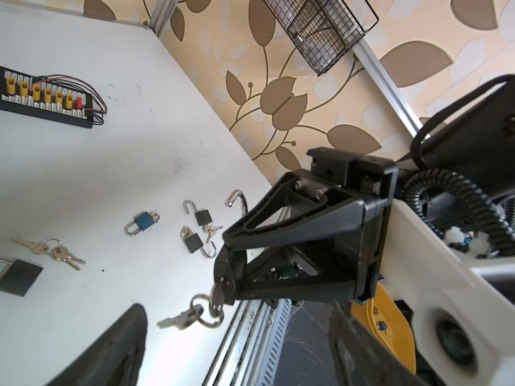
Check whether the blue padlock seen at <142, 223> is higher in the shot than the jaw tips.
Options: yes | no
yes
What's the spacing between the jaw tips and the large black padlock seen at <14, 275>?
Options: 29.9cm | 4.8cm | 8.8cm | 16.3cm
29.9cm
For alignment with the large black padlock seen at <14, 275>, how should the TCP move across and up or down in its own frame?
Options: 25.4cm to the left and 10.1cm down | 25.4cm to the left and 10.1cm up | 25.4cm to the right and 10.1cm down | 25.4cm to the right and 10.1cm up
25.4cm to the left and 10.1cm down
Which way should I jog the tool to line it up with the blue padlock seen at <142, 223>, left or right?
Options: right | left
left
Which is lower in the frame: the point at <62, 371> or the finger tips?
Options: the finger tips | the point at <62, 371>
the point at <62, 371>
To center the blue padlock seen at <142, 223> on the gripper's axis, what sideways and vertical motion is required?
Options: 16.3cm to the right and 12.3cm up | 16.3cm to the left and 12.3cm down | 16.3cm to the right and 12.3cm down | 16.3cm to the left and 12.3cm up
16.3cm to the left and 12.3cm down
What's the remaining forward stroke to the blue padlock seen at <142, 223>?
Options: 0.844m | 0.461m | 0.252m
0.252m
